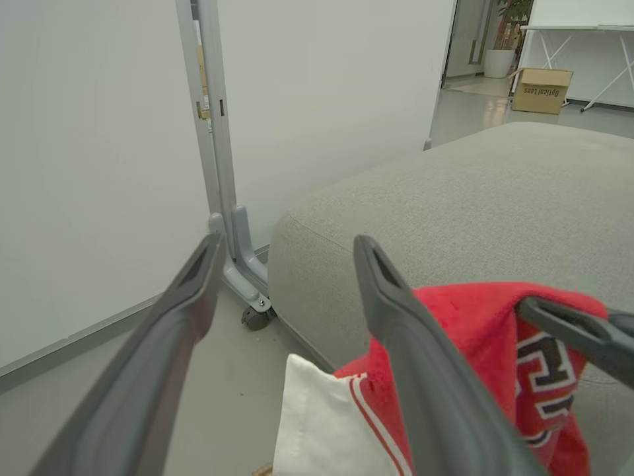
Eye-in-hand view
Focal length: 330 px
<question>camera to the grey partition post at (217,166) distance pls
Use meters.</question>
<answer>approx. 0.735 m</answer>
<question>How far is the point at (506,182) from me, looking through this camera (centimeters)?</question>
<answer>approx. 63.2 cm</answer>
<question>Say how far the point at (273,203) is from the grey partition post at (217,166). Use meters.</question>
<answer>approx. 0.210 m</answer>
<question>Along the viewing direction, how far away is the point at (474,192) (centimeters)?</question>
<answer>approx. 59.1 cm</answer>
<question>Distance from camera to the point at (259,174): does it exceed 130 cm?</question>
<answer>no</answer>
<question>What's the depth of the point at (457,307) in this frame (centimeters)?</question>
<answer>approx. 15.5 cm</answer>
